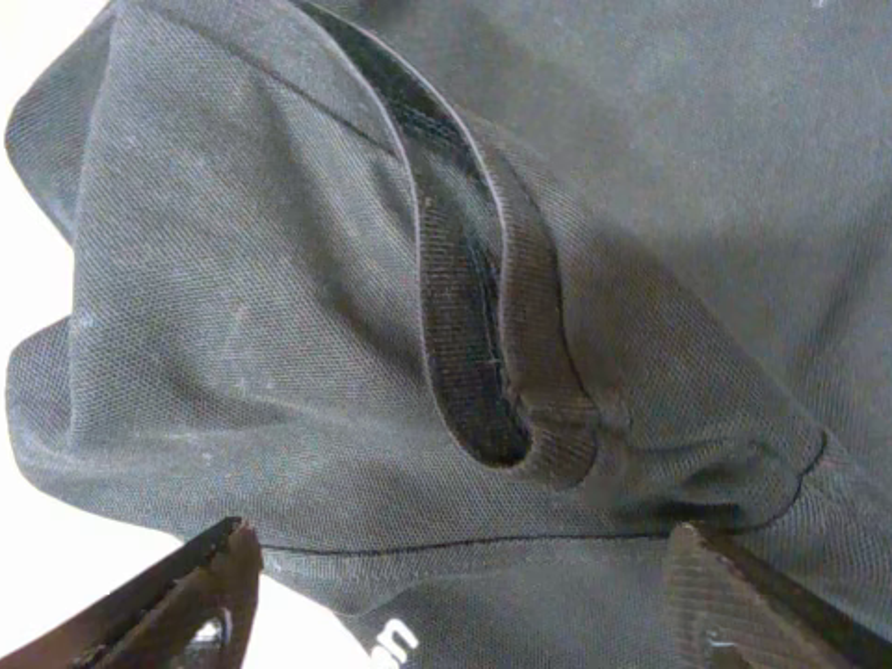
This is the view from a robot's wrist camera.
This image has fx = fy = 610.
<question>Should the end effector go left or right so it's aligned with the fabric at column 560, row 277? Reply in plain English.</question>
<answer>With the gripper as reference, the fabric at column 560, row 277 sits to the right.</answer>
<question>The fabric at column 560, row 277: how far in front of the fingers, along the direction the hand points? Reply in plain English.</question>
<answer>The approach-axis offset between the TCP and the fabric at column 560, row 277 is 4.1 cm.</answer>
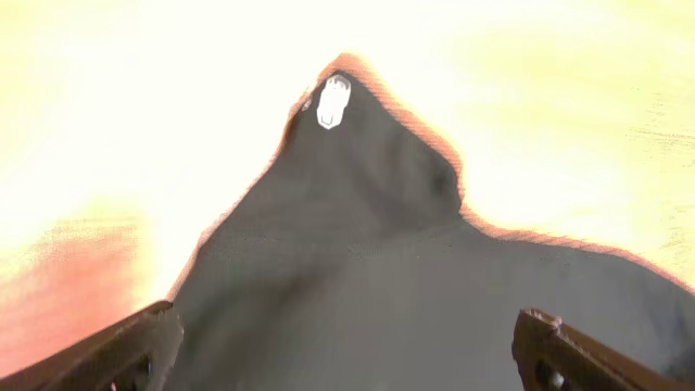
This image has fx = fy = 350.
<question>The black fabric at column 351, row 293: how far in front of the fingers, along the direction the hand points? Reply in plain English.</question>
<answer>The approach-axis offset between the TCP and the black fabric at column 351, row 293 is 12.2 cm.</answer>
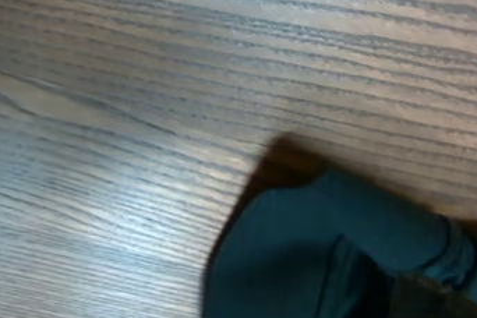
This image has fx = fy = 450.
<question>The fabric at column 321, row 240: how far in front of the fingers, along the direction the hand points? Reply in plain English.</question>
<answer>The approach-axis offset between the TCP and the fabric at column 321, row 240 is 10.2 cm.</answer>
